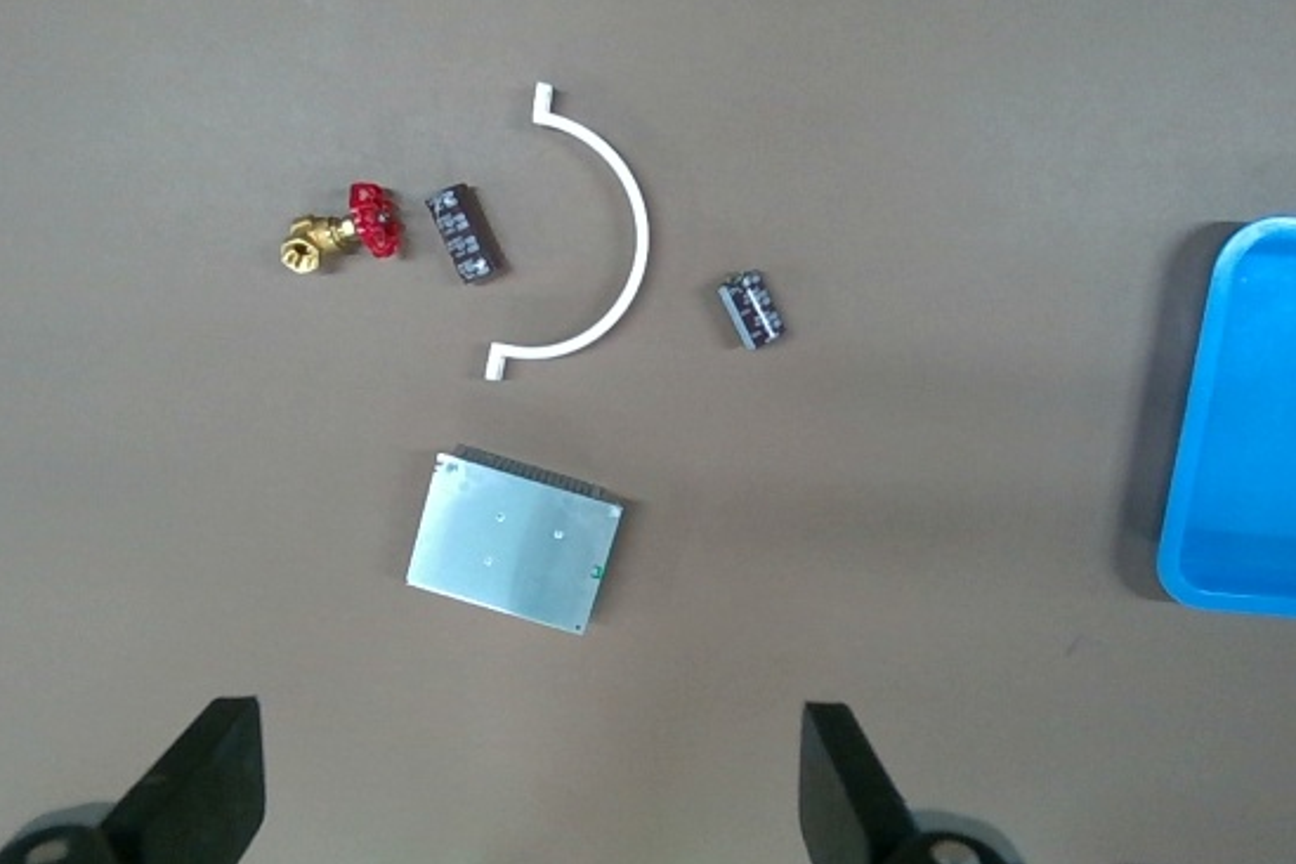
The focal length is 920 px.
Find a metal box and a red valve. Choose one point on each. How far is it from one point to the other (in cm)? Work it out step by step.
Metal box: at (515, 537), depth ≈ 63.0 cm
Red valve: at (374, 208), depth ≈ 59.3 cm
Difference in the image plane ≈ 23.5 cm
Depth difference = 63.0 - 59.3 = 3.7 cm
Distance = √(difference in the image plane² + depth difference²) = √(23.5² + 3.7²) = 23.8 cm
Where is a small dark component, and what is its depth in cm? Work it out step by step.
Location: (456, 213)
Opposite edges: (446, 190), (485, 278)
Span in pixels = √((485 - 446)² + (278 - 190)²) = 96 px
Real span ≈ 6.3 cm
Distance = focal length · real span / span in pixels = 920 · 6.3 / 96 = 60.4 cm
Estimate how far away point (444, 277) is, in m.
0.636
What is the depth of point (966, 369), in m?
0.627
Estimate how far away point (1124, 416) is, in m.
0.626
